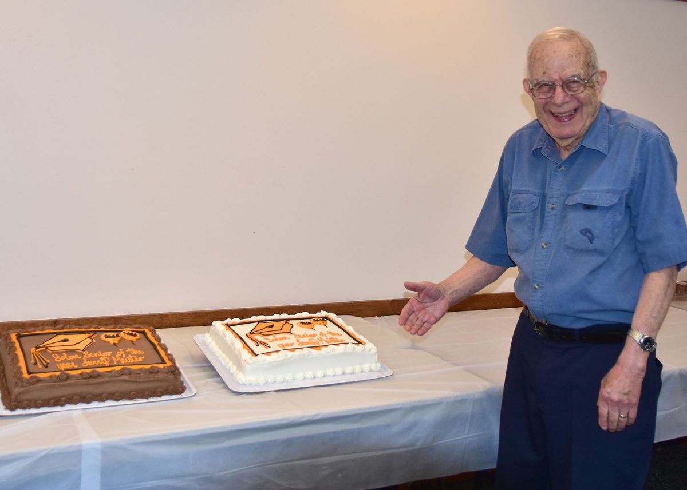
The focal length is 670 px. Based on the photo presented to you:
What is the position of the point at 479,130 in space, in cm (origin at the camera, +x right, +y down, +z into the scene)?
(56, -47, 274)

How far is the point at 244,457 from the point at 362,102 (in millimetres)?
1422

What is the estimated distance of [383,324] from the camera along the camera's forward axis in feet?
8.16

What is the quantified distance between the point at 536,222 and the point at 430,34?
121cm

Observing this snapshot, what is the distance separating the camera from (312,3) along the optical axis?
232 centimetres

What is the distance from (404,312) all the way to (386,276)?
756mm

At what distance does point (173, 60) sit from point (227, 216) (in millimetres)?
539

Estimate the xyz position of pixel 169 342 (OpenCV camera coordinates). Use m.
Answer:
(-0.53, 0.30, 2.06)

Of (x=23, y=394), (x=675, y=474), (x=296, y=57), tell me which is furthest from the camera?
(x=675, y=474)

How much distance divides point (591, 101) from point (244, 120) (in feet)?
3.90

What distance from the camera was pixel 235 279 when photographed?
2.37m

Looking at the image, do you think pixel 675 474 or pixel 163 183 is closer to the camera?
pixel 163 183

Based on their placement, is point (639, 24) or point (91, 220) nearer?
point (91, 220)

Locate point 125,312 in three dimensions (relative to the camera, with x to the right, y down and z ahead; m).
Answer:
(-0.73, 0.22, 2.22)

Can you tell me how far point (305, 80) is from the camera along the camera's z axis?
235 centimetres

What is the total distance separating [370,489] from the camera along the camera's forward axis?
1731 mm

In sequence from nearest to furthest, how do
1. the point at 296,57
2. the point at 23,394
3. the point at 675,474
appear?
1. the point at 23,394
2. the point at 296,57
3. the point at 675,474

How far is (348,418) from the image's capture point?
1.62m

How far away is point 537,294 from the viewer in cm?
158

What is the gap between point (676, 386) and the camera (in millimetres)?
2090

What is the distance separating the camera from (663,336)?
2439 millimetres

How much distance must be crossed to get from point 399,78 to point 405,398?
131cm

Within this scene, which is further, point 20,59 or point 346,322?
point 346,322
